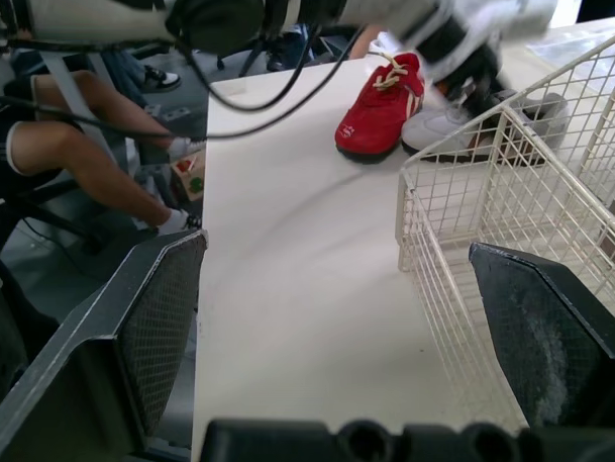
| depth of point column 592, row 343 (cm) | 6 |
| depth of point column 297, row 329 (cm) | 31 |
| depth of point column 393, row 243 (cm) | 35 |
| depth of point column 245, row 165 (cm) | 47 |
